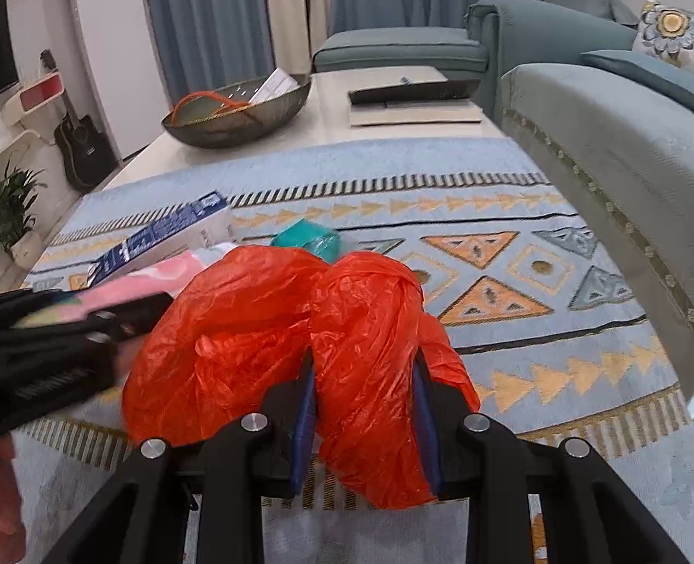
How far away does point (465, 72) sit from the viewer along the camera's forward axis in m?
1.133

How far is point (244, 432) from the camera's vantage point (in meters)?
0.073

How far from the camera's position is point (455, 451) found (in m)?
0.068

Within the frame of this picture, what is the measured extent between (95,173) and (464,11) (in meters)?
2.654

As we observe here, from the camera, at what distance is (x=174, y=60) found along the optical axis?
182.3 cm

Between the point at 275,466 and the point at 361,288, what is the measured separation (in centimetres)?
6.4

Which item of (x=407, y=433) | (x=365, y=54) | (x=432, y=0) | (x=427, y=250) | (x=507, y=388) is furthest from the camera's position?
(x=432, y=0)

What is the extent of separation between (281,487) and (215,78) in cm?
259.8

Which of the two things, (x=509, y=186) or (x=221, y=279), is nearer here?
(x=221, y=279)

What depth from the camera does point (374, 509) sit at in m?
0.136

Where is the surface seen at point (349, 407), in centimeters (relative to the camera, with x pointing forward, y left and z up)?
(9.8, -0.1, -3.8)

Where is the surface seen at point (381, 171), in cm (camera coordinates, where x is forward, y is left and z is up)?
(36.2, -3.7, 12.2)

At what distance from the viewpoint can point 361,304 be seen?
0.360 feet

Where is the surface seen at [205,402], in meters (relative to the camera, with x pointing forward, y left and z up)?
(0.109, 0.051, -0.043)

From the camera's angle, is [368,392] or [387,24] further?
[387,24]

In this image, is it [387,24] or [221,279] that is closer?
[221,279]

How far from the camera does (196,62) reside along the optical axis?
1865mm

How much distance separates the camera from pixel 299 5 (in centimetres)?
165.3

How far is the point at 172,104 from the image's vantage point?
6.305ft

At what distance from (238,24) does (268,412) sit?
97.94 inches

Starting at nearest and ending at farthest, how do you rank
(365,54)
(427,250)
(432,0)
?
(427,250), (365,54), (432,0)

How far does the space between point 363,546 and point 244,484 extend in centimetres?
10.8

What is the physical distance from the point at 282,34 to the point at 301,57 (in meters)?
0.226
